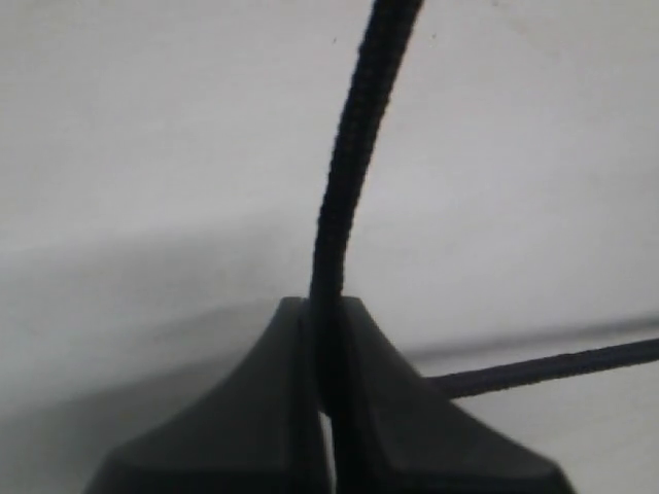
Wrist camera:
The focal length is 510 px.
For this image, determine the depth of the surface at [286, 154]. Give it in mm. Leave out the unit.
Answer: 190
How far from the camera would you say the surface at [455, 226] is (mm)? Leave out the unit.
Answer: 201
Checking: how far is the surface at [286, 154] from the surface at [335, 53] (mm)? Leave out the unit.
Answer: 47
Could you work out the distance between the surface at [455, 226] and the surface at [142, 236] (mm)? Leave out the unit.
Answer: 117
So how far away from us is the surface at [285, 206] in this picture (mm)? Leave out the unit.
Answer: 187
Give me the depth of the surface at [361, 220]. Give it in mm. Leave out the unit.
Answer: 193
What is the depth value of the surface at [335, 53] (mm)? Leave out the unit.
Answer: 201
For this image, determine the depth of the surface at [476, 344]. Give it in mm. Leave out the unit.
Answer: 196
